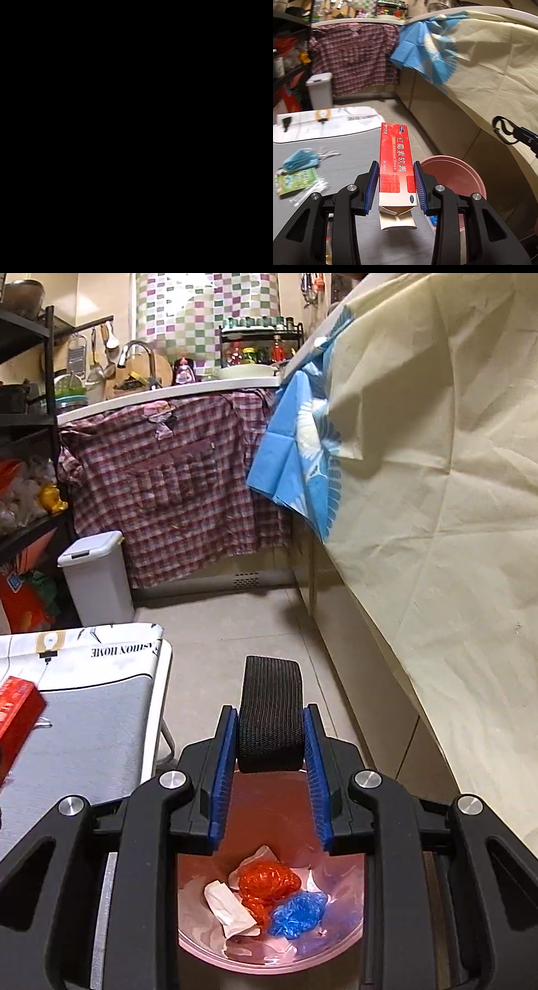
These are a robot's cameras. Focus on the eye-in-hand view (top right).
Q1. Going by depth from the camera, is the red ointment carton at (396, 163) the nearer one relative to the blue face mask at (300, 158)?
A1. yes

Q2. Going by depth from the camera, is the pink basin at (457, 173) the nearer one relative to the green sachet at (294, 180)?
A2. no

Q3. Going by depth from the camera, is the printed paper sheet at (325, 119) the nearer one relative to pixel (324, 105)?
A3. yes

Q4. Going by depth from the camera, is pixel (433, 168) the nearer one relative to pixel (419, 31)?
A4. yes

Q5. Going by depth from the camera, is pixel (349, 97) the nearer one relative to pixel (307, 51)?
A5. no

